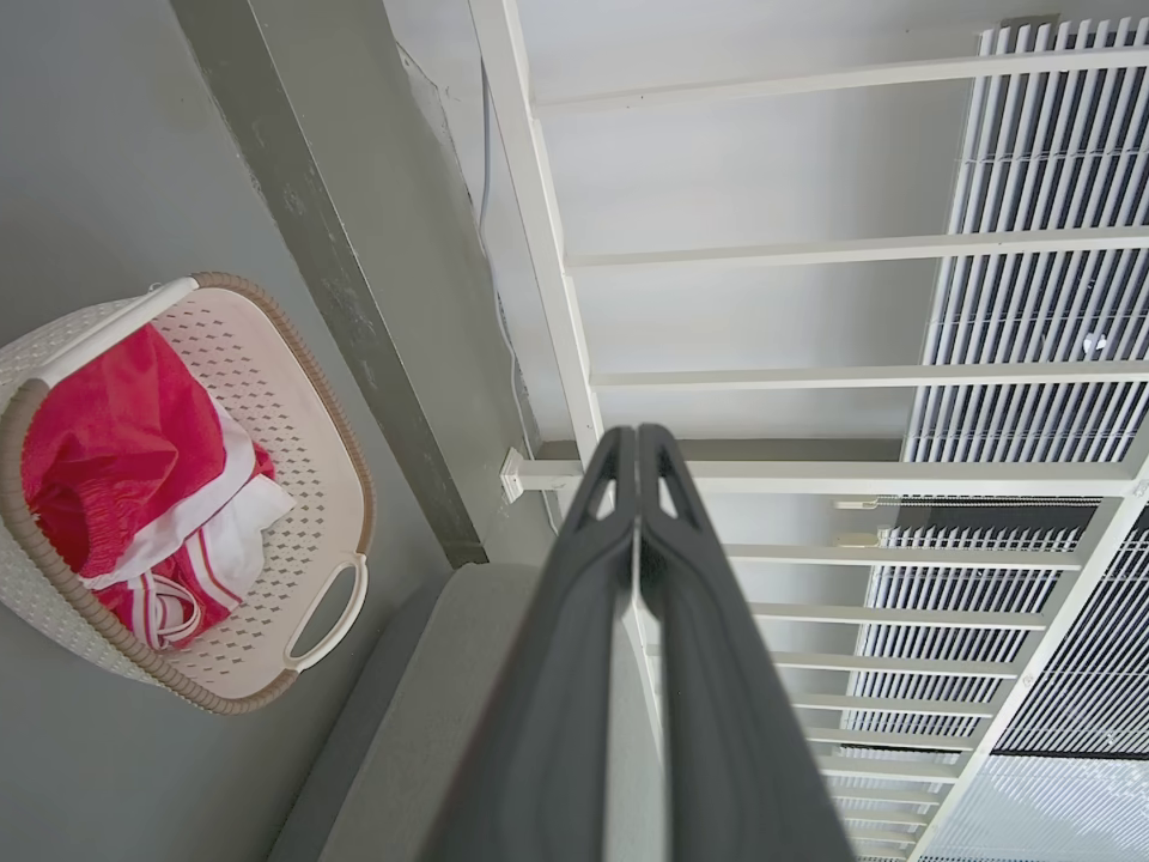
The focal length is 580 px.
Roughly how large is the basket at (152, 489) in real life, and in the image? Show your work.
Real size ≈ 28.2 cm
Edge pixels: (39, 329), (290, 684)
Apparent size = √((290 - 39)² + (684 - 329)²) = 435 px
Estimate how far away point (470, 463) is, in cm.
87.8
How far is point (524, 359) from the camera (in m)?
1.116
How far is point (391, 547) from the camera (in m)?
0.789
